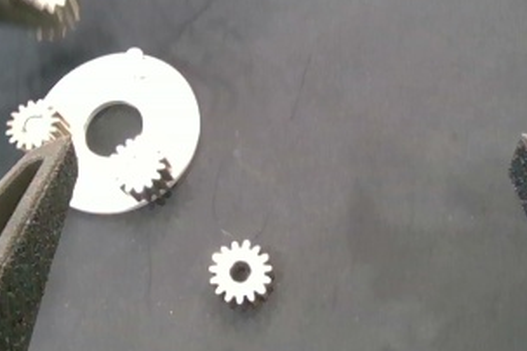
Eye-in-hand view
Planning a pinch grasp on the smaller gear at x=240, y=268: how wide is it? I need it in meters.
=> Approximately 0.042 m
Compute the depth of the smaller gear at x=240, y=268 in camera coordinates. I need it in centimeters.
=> Approximately 38.6 cm
